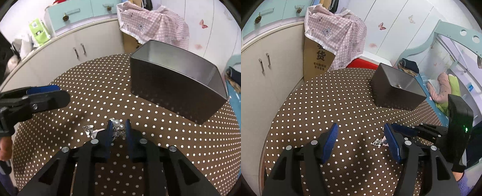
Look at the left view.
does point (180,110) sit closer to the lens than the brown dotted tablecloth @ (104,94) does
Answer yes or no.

Yes.

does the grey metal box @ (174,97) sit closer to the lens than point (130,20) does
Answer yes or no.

Yes.

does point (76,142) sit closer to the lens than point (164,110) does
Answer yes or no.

Yes.

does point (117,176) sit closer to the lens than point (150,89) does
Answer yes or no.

Yes.

